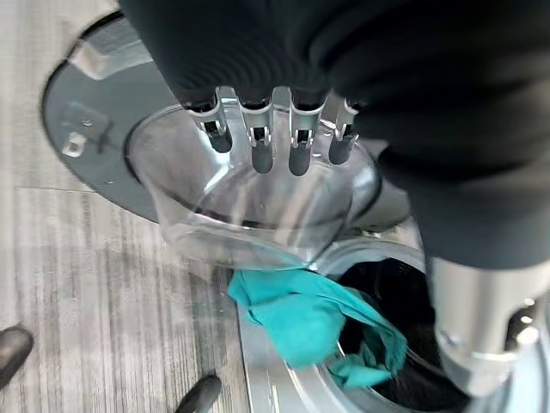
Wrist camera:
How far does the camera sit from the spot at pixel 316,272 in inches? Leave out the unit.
22.2

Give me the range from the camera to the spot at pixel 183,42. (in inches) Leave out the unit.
2.6

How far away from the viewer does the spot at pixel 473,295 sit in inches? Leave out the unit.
2.8

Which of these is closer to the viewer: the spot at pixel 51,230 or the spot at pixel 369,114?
spot at pixel 369,114

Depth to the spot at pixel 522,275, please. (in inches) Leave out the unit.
2.4

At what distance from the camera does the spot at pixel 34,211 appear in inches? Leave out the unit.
19.2

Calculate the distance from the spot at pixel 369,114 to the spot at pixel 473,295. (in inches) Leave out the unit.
2.1

